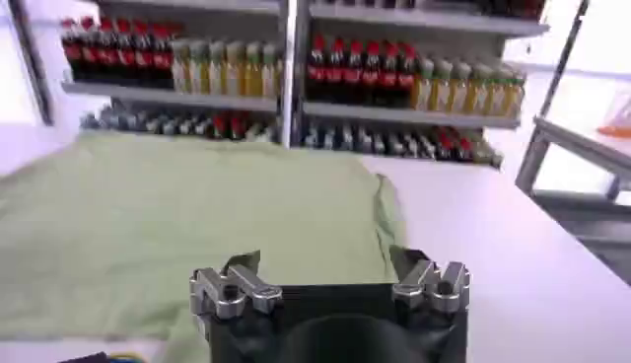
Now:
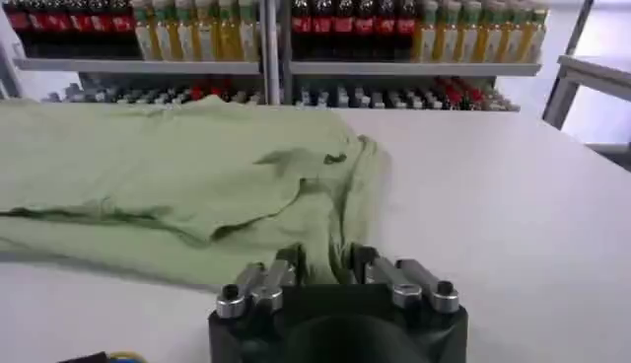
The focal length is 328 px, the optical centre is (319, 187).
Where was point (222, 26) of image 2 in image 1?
[247, 68]
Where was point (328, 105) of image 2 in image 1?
[334, 143]
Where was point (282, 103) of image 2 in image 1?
[292, 137]
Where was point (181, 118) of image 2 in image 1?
[227, 151]
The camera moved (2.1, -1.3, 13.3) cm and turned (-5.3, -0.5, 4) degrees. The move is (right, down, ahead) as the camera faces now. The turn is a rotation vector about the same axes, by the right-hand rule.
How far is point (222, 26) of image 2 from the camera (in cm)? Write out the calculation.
Same point in image 1: (247, 68)
Lens distortion: small
Corrected for the turn = (247, 68) rotated by (5.3, 0.5, -4) degrees = (238, 38)
Parallax in x = 238 − 222 = 16 px
Pixels from centre = 238 − 319 = -81 px
Depth = (focal length × move right − pixels from centre × move ahead) / parallax = (328 × 2.1 − (-81) × 13.3) / 16 = (688.8 − (-1077.3)) / 16 = 1766.1 / 16 = 110.4 cm
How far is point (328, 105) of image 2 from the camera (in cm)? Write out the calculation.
Same point in image 1: (334, 143)
Lens distortion: small
Corrected for the turn = (334, 143) rotated by (5.3, 0.5, -4) degrees = (333, 111)
Parallax in y = 111 − 105 = 6 px, too small to triangulate
Depth ≈ 128.5 cm
